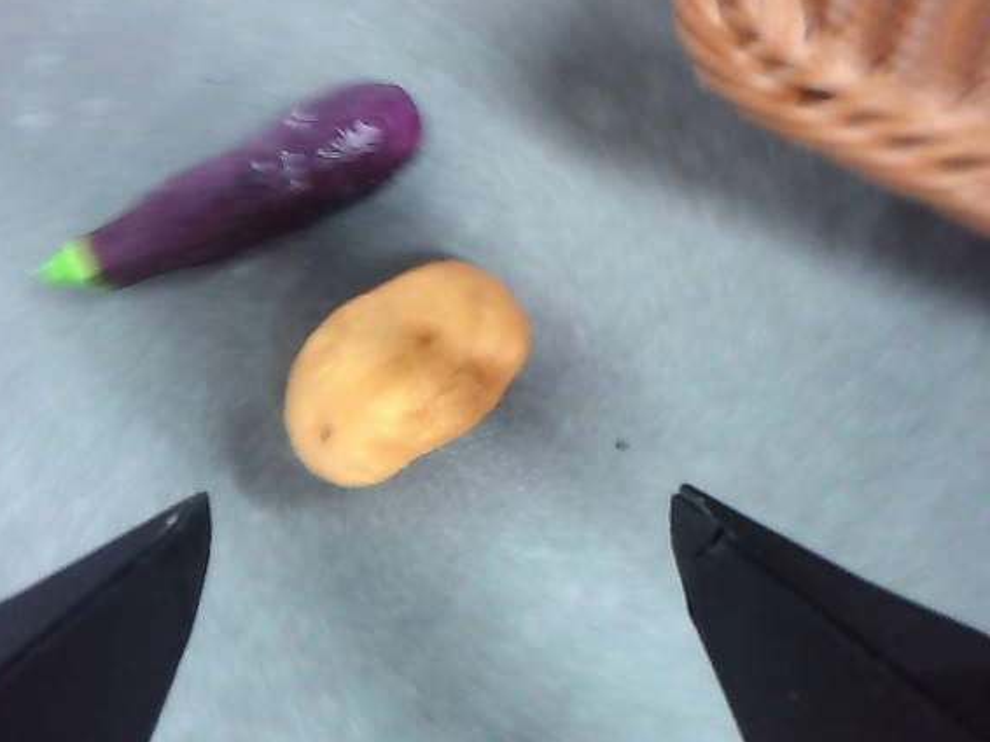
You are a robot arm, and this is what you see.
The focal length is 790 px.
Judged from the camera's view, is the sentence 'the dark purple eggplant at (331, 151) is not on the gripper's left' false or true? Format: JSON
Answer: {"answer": "false"}
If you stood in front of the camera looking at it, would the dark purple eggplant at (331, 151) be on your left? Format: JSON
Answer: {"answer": "no"}
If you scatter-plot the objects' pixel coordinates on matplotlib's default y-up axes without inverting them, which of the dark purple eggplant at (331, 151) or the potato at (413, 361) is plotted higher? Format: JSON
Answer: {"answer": "the potato"}
